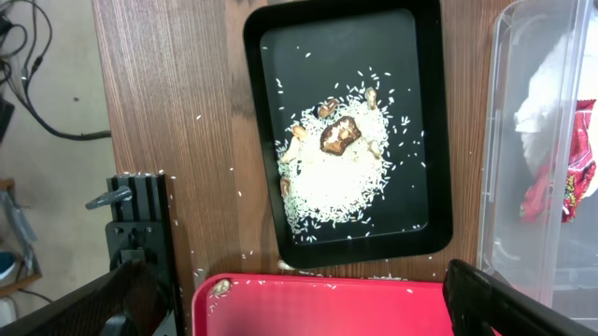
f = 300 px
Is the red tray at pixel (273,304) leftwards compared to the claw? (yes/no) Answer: yes
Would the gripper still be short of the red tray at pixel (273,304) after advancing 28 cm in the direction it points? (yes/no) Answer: no
